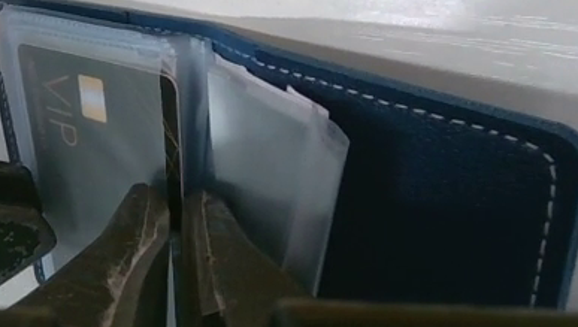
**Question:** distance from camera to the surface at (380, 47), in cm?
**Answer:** 12.0

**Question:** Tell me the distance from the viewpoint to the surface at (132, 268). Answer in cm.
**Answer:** 9.2

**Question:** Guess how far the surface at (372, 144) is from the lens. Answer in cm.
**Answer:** 12.2

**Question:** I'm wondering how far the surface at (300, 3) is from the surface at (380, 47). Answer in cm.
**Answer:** 1.8

